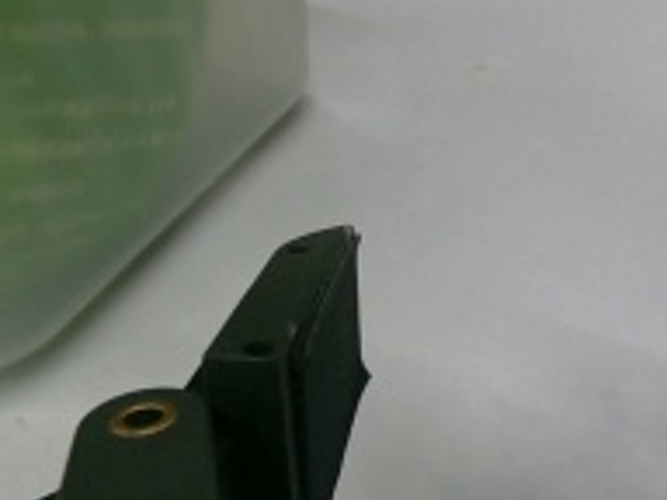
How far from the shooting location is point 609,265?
0.163 m

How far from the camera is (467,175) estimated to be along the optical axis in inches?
7.56

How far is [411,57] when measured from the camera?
0.238 metres

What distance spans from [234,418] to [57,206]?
88 mm

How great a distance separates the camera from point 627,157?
19.0 cm

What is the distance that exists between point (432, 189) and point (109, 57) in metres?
0.080

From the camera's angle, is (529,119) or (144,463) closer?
(144,463)

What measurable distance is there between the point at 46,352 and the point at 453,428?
8.5cm

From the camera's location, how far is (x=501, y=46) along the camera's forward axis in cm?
23.7

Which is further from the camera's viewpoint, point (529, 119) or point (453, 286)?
point (529, 119)

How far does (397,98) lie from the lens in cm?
22.1

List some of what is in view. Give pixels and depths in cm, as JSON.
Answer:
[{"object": "bin", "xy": [78, 105], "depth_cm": 14.6}]

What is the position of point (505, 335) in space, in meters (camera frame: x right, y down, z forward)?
(0.036, 0.018, 0.153)

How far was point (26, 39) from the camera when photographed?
0.131m

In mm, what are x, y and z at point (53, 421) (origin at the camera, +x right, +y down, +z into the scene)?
(-52, 33, 154)

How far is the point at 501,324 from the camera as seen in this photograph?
155mm

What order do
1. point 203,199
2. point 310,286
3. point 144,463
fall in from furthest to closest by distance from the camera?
point 203,199 → point 310,286 → point 144,463
